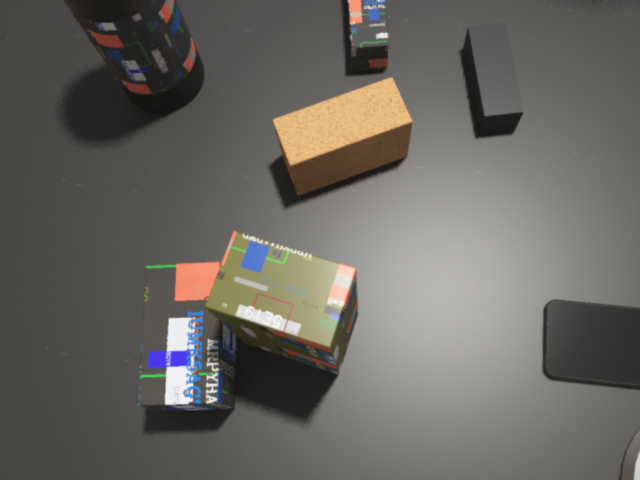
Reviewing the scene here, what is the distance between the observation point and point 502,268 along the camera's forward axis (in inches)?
24.37

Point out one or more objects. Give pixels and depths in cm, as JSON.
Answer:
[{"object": "box", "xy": [286, 301], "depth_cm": 45.3}]

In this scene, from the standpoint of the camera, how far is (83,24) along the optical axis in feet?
1.84

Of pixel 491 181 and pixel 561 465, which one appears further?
pixel 491 181

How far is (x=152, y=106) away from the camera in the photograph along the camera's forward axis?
0.68 meters

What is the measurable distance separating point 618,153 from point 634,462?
0.29 metres

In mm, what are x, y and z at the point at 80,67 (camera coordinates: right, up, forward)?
(-262, 188, 717)

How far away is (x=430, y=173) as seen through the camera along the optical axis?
65.3 centimetres

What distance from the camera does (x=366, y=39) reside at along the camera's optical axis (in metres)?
0.65

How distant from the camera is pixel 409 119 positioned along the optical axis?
59.0 centimetres

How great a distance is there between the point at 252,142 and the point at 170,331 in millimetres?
226

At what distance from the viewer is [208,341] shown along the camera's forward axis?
54.1cm

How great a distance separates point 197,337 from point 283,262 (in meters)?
0.13

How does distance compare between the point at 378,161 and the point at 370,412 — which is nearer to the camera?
the point at 370,412

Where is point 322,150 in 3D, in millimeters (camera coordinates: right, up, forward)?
(2, 80, 586)

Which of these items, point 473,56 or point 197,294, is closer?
point 197,294

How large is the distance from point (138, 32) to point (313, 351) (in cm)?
31.2

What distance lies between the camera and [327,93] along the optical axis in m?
0.69
